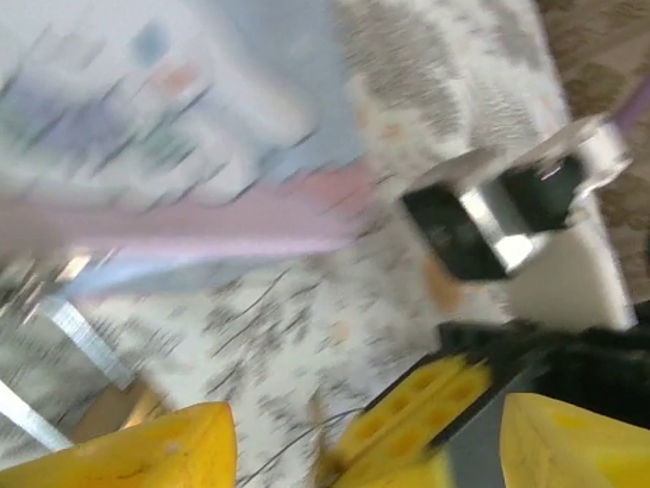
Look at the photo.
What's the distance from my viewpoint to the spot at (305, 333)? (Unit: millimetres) About 230 mm
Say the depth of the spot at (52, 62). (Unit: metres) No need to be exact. About 0.10 m
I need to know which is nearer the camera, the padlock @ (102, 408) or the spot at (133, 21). The spot at (133, 21)
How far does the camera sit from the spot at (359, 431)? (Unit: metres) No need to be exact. About 0.17 m
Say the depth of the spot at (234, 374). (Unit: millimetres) About 201 mm
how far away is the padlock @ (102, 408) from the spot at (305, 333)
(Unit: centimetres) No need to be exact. About 9 cm
